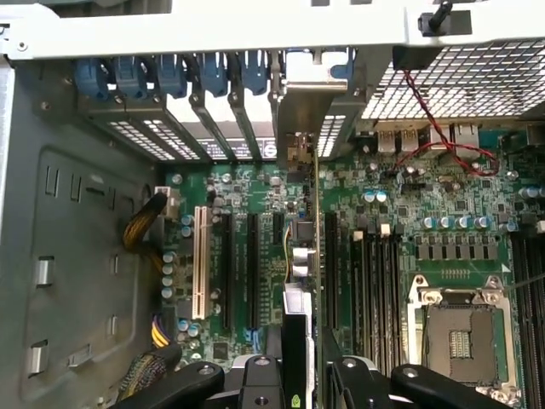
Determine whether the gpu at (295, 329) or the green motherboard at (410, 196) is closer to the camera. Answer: the gpu
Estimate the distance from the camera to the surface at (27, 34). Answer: 13.4 cm
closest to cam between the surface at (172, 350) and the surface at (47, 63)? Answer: the surface at (47, 63)
